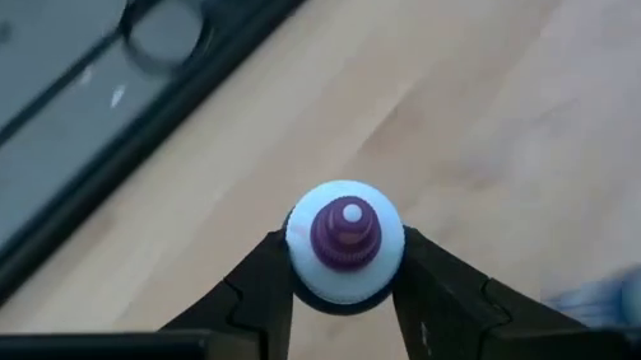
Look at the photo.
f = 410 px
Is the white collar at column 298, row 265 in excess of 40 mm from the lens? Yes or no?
Yes.
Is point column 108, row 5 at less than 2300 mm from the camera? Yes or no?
Yes.
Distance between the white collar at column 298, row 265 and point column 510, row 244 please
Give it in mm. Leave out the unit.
184
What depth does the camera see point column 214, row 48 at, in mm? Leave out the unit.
294
